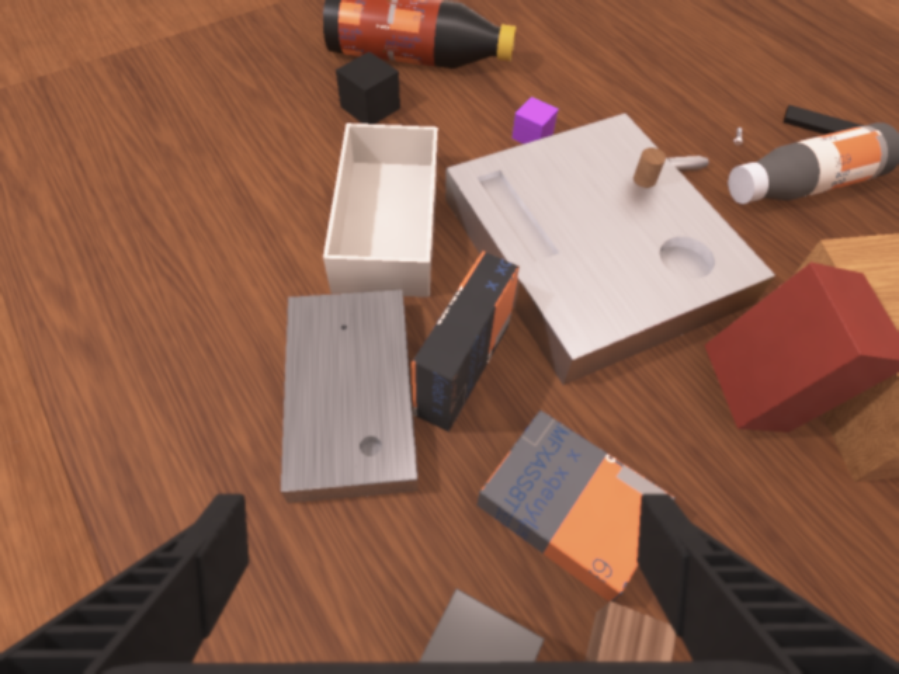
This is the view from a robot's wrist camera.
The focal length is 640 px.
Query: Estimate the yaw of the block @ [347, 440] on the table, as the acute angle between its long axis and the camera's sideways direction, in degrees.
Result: 84
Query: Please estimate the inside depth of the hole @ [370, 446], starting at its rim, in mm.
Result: 10
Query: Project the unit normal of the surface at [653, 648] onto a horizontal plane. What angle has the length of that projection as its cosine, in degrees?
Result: 90
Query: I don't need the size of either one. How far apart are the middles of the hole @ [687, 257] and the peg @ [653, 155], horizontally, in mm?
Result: 79
